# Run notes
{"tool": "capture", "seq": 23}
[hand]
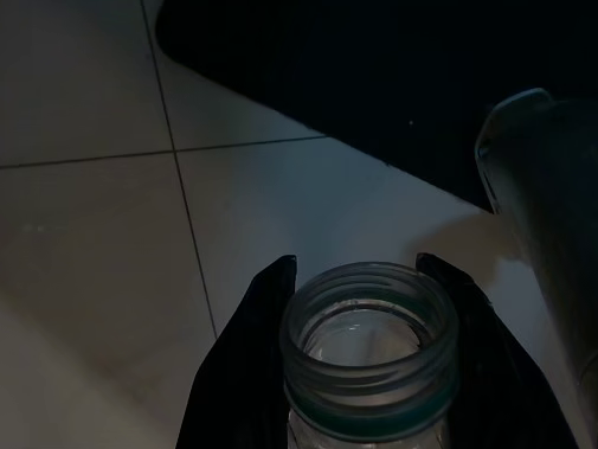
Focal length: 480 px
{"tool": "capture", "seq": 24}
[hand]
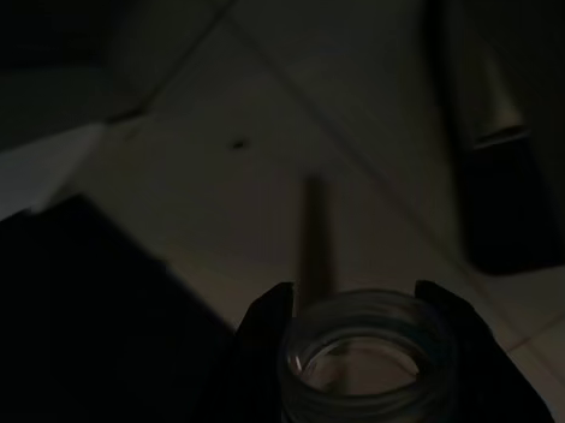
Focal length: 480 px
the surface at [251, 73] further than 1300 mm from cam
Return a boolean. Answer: false
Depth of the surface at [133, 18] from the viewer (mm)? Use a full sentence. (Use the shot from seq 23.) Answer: Relative to the camera, the surface at [133, 18] sits at a depth of 593 mm.
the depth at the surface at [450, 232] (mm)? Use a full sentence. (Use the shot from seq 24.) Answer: The depth of the surface at [450, 232] is 619 mm.
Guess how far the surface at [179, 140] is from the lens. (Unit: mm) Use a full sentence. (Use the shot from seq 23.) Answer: The surface at [179, 140] is at a depth of 660 mm.
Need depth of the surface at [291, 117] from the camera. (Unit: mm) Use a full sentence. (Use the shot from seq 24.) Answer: Looking through the camera, the surface at [291, 117] is about 609 mm away.
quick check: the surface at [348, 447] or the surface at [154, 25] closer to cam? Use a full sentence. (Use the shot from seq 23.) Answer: Comparing the surface at [348, 447] and the surface at [154, 25], the smaller distance from the camera belongs to the surface at [348, 447].
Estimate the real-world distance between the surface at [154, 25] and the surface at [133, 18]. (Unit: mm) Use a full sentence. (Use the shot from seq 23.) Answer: From the surface at [154, 25] to the surface at [133, 18] it is 27 mm.
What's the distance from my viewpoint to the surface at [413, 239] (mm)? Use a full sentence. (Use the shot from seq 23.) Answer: The camera's distance to the surface at [413, 239] comes out to 647 mm.
